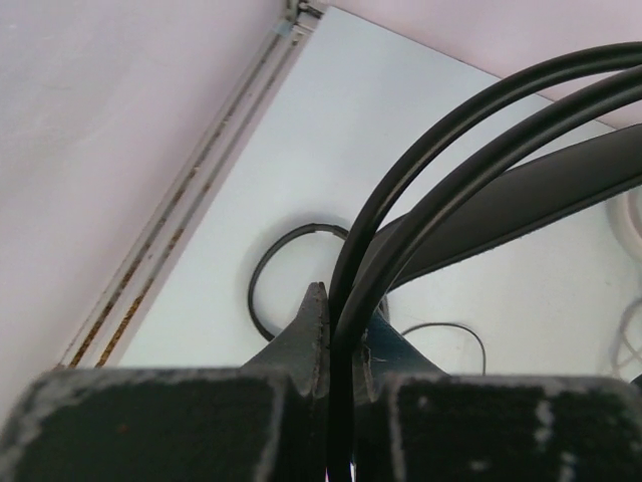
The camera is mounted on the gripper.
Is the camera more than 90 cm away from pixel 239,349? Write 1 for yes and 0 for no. 0
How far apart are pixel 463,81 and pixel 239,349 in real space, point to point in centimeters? 50.0 cm.
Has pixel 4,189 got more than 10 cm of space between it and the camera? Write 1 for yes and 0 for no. 1
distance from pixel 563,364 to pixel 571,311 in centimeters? 6.9 cm.
